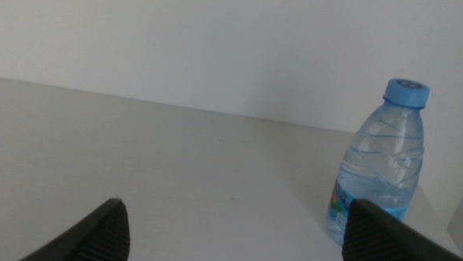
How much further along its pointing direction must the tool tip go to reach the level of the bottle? 17.1 centimeters
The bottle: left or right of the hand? right
